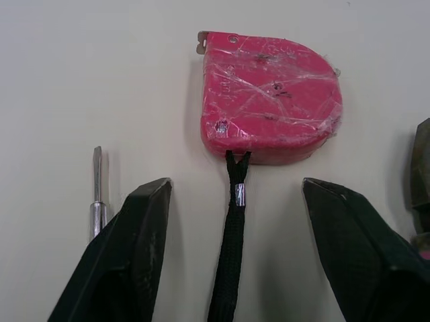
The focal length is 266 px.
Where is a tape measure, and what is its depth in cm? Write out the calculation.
Position in the image: (268, 93)
Edge pixels: (202, 96), (341, 102)
Size in pixels = √((341 - 202)² + (102 - 96)²) = 139 px
Real size ≈ 5.5 cm
Depth = focal length · real size / size in pixels = 266 · 5.5 / 139 = 10.5 cm
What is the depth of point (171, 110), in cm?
11.7
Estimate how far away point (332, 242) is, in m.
0.08
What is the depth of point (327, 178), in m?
0.11
